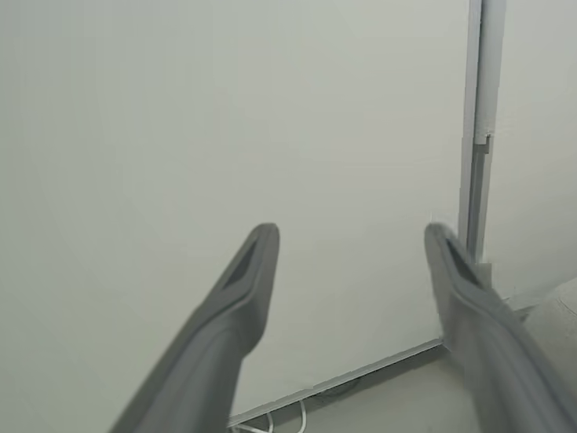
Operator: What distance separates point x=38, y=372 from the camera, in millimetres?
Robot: 585
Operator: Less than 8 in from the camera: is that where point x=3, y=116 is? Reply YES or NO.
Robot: NO
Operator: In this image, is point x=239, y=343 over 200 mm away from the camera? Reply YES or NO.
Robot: NO
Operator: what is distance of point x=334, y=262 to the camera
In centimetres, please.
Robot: 65.9
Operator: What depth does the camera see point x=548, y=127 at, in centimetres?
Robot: 69.8
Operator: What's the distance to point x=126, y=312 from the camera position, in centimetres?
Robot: 59.2
